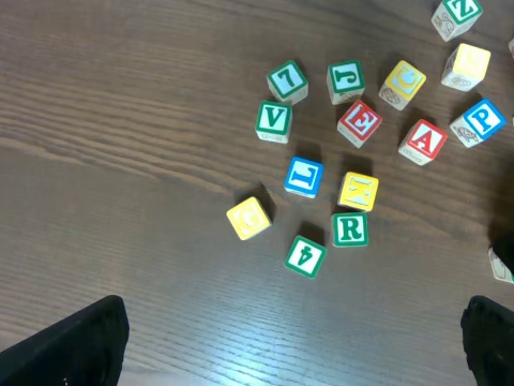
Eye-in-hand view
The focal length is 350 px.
1. In an unmirrored copy of the camera image, which side of the green-framed cube at [273, 119] would the yellow cube at [359, 186] appear on: left or right?
right
2. Which direction should the yellow cube at [359, 186] be nudged, left or right, to bring it sideways toward the green-framed cube at [273, 119] in the picture?
left
3. Reading the picture upward from its lower edge, which comes last, the yellow cube at [359, 186] or the green-framed cube at [273, 119]?
the green-framed cube
